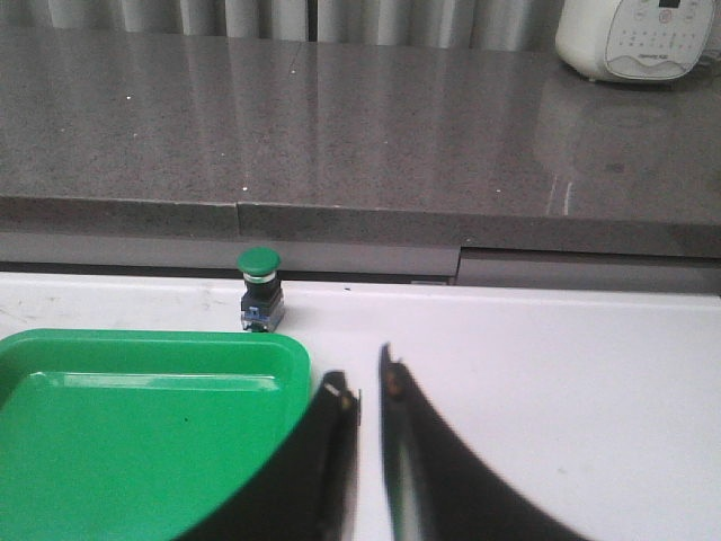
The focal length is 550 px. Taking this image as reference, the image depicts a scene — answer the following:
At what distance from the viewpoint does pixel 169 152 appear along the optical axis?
610 millimetres

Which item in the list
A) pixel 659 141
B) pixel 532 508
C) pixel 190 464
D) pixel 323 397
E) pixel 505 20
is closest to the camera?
pixel 532 508

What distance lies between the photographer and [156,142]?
0.630m

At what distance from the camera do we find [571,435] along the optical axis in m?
0.435

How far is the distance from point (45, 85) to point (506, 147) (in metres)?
0.621

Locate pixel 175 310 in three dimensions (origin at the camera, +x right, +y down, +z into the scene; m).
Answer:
(-0.176, 0.051, 0.539)

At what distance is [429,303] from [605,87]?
1.795ft

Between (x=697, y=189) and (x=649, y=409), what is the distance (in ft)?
0.880

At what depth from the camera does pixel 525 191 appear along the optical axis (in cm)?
57.5

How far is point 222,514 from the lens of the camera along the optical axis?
2.64 inches

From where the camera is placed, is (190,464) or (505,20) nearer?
(190,464)

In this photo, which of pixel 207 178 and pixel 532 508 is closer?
pixel 532 508

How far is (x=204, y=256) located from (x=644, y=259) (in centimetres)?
45.5

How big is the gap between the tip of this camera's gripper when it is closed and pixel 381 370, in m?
0.375

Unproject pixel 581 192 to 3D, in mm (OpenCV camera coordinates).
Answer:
(233, -68, 578)

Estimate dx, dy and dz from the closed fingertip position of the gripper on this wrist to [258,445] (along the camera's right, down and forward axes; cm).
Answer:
(-7.7, 10.8, 29.9)

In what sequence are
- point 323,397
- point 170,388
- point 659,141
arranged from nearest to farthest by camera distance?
point 323,397
point 170,388
point 659,141

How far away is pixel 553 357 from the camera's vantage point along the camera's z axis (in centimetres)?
50.5

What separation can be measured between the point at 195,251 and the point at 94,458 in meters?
0.229

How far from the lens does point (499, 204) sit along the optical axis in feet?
1.805

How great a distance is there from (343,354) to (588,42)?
656 millimetres

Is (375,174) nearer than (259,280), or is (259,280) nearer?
(259,280)

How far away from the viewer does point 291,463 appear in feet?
0.257

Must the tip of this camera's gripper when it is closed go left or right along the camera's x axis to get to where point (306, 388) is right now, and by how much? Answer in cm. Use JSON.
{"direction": "left", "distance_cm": 4.2}

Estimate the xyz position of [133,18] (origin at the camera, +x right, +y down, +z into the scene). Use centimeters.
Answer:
(-42.2, -45.0, 105.5)

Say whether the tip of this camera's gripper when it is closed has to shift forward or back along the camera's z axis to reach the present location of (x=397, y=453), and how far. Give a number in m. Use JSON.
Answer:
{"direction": "back", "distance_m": 0.026}

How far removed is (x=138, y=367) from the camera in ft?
1.529
